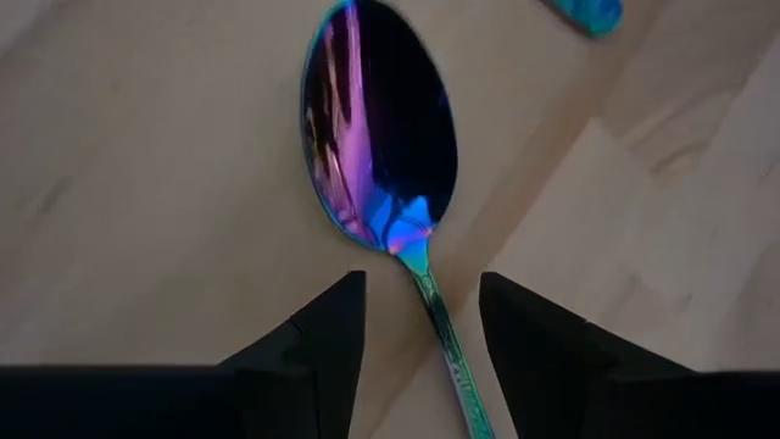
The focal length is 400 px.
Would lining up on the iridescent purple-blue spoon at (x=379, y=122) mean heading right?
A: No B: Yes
A
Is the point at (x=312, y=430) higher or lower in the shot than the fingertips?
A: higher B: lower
B
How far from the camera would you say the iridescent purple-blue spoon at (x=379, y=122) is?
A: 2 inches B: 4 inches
B
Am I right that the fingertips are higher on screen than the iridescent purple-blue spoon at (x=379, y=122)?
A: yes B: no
B
